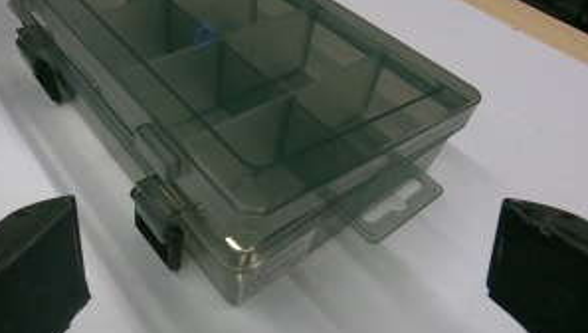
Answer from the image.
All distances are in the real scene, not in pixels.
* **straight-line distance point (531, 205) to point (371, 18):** 10.2 inches
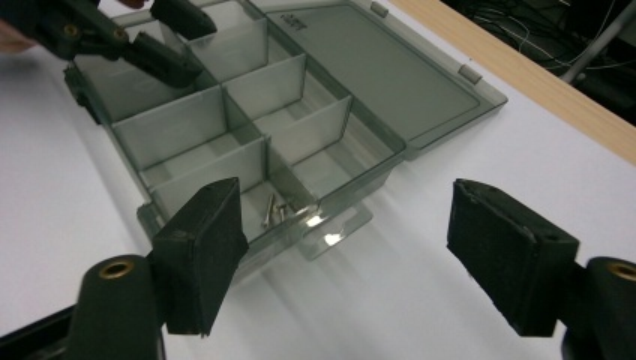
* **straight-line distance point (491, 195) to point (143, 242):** 6.8 inches
